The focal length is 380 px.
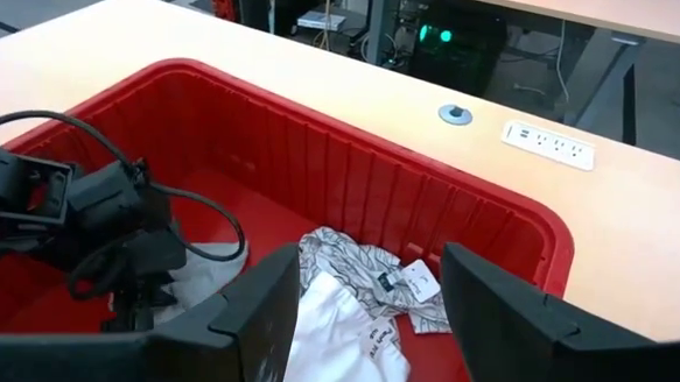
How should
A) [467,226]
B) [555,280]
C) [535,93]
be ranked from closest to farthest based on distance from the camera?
[555,280] → [467,226] → [535,93]

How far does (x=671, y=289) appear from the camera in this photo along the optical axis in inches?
22.28

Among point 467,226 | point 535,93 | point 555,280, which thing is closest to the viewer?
point 555,280

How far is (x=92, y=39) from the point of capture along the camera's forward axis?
0.961m

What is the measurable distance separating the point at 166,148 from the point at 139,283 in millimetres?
245

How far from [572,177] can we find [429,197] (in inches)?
17.18

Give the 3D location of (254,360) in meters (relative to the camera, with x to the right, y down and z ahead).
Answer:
(-0.015, 0.030, 0.065)

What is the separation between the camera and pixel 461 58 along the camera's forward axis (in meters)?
2.289

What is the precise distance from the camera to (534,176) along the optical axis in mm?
723

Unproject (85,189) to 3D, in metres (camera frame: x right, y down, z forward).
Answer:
(-0.230, -0.002, 0.337)

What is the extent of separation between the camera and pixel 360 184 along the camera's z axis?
506mm

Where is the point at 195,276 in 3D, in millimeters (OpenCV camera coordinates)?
(-205, 122, 532)

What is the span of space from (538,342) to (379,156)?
40.2cm

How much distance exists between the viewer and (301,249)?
1.873ft

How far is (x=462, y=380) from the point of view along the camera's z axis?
0.431 meters

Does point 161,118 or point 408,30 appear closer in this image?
point 161,118

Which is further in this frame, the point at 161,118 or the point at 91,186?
the point at 161,118

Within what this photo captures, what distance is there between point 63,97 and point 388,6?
199.2 centimetres

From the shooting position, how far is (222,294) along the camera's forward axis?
0.242ft

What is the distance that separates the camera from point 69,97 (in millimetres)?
781

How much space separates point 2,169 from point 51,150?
0.540ft

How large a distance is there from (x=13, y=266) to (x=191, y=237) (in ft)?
0.713

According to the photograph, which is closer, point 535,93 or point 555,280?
point 555,280
